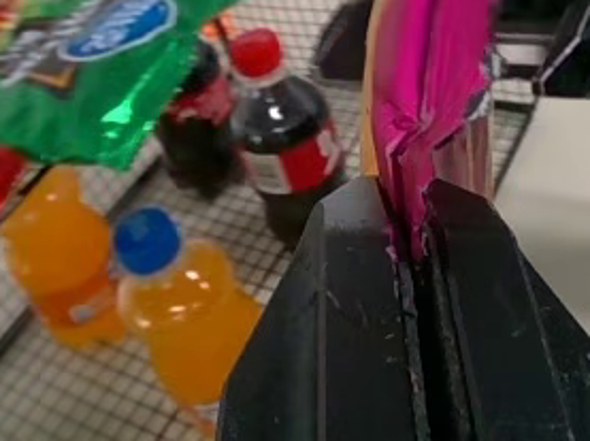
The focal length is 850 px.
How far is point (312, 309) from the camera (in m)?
0.070
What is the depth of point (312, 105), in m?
0.464
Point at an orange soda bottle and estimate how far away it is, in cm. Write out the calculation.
Position in the image: (182, 299)
Edge pixels: (145, 340), (235, 282)
Apparent span = √((235 − 145)² + (340 − 282)²) = 107 px
Real span ≈ 4.8 cm
Depth = focal length × real span / apparent span = 850 × 4.8 / 107 = 38.1 cm
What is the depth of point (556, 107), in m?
0.556
